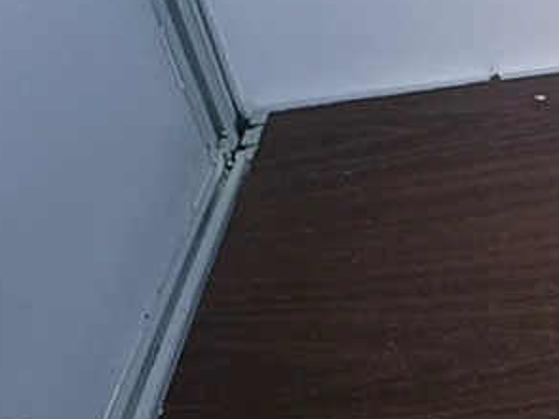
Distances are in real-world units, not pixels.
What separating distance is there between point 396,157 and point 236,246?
11.7cm

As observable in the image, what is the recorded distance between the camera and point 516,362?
10.15 inches

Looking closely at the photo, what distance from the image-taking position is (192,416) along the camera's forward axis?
28.7 centimetres

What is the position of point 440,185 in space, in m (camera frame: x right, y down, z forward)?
(0.094, -0.013, 0.368)

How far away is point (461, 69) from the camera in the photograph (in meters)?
0.476

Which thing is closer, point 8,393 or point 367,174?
point 8,393

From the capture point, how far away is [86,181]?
35.4 centimetres

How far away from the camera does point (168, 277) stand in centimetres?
39.0

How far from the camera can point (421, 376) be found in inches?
10.60

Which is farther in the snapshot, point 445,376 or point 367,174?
point 367,174

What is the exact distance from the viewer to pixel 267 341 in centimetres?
31.2

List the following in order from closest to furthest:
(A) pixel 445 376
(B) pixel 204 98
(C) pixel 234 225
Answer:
(A) pixel 445 376
(C) pixel 234 225
(B) pixel 204 98

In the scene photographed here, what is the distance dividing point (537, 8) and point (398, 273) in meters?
0.249

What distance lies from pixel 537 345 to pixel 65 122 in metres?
0.268

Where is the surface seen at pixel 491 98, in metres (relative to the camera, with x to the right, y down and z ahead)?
(0.149, -0.077, 0.427)

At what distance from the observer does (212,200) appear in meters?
0.437

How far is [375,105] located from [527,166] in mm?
140

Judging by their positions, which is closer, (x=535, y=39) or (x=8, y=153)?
(x=8, y=153)

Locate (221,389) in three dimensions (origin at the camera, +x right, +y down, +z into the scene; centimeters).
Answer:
(-2.8, 8.6, 29.6)

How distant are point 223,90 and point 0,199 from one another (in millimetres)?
263

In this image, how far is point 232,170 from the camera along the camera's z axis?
1.478ft

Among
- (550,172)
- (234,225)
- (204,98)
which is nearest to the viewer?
(550,172)

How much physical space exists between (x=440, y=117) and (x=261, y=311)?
0.193 metres
